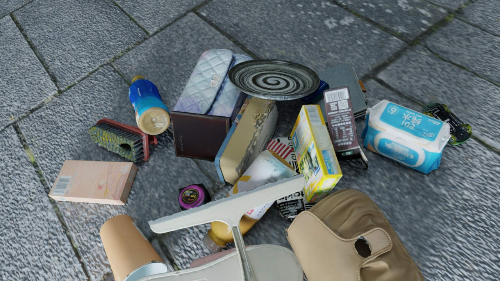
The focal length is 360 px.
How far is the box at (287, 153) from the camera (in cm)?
63.2
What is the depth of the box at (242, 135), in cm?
66.2
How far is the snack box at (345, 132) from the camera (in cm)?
61.1
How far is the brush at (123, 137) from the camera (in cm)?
74.7
